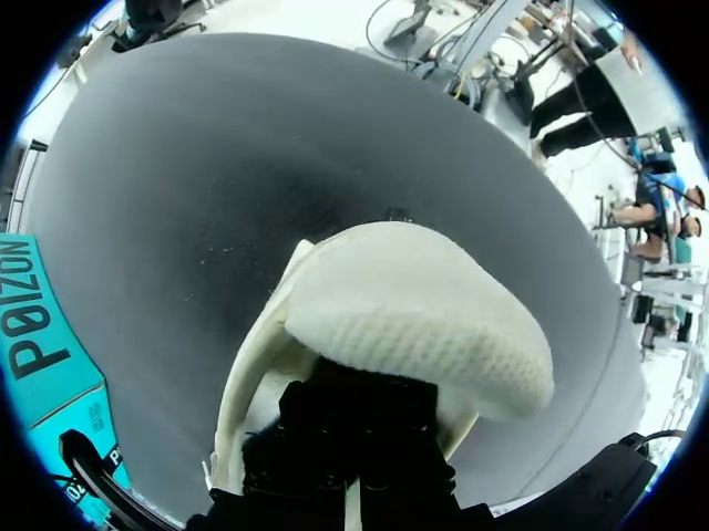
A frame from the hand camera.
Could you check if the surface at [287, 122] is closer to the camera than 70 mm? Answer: no
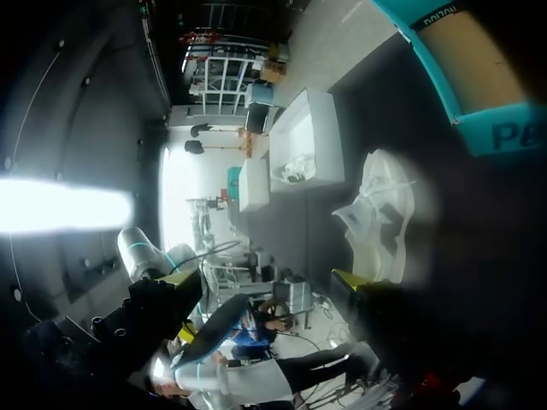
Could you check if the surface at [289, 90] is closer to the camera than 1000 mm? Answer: no
